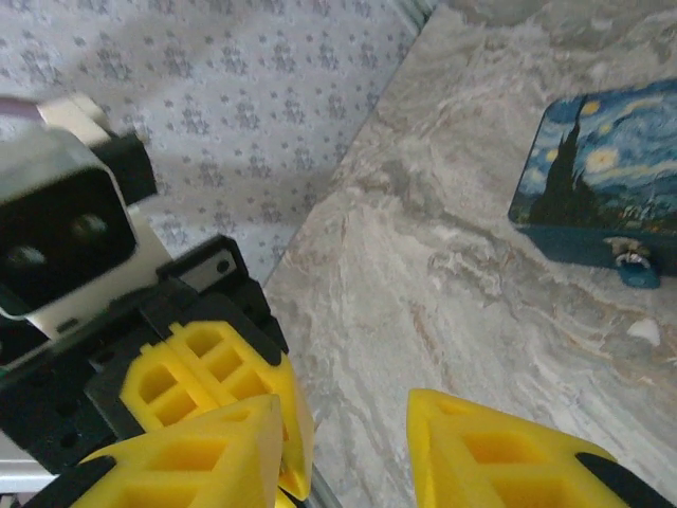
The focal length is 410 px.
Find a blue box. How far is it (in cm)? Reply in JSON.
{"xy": [602, 175], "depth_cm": 30.6}
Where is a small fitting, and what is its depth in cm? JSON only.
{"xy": [635, 266], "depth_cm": 30.5}
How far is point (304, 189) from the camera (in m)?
0.778
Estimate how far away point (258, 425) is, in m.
0.075
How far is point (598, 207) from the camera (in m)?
0.298
